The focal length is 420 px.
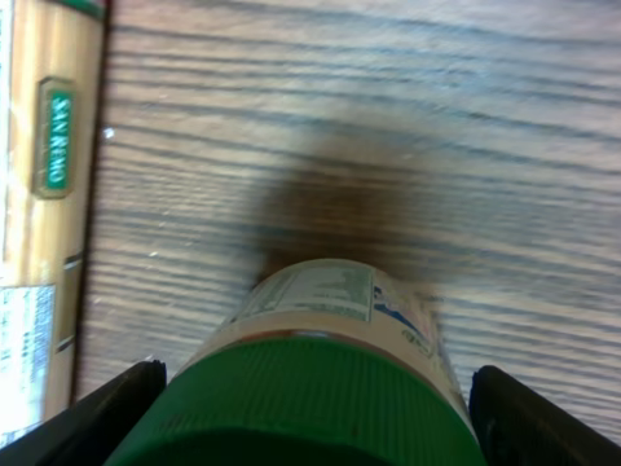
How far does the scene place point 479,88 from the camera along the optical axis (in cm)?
11.6

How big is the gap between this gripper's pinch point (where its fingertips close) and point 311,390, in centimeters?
3.5

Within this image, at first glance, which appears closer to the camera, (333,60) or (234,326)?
(234,326)

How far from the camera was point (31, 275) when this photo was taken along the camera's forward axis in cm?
12.4

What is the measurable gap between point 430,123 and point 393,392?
0.268 ft

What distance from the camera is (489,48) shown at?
11.4 cm

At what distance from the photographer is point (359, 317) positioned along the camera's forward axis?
0.272ft

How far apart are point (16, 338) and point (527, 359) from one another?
0.154m

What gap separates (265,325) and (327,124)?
68mm

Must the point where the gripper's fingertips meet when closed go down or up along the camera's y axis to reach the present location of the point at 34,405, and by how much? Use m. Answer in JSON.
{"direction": "down", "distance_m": 0.020}

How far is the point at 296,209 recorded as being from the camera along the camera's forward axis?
13.0 cm

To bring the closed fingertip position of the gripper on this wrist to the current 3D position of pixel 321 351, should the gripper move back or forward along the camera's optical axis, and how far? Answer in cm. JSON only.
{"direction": "back", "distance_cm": 2.5}

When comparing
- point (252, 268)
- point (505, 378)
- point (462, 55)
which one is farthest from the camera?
point (252, 268)

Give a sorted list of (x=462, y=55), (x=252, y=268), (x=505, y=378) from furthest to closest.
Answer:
(x=252, y=268)
(x=462, y=55)
(x=505, y=378)

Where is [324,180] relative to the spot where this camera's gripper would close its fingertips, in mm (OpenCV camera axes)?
(2, -50, 33)

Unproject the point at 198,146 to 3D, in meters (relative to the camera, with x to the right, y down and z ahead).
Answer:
(-0.035, -0.027, 0.132)

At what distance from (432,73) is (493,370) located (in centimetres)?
8.0

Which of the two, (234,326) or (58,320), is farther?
(58,320)

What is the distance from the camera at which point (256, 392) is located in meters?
0.062

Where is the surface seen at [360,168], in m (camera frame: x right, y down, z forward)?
(0.015, -0.019, 0.125)

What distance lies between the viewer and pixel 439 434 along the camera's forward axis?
2.43 inches

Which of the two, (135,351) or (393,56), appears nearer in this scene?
(393,56)

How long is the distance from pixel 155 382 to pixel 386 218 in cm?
7.6

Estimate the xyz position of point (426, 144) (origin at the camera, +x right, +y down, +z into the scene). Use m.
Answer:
(0.034, -0.026, 0.121)

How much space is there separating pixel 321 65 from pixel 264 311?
0.075 metres

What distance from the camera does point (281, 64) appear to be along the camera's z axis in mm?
123

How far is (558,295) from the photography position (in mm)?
122
